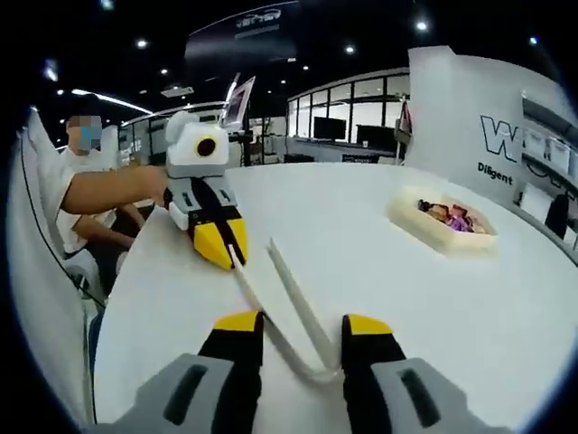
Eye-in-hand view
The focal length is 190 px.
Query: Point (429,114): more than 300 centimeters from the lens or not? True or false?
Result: False
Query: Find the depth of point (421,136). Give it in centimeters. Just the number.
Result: 192
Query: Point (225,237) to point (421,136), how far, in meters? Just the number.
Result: 2.73
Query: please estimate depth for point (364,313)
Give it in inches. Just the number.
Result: 5
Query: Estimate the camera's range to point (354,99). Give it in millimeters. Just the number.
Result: 3377
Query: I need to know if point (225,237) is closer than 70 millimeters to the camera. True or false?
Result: False
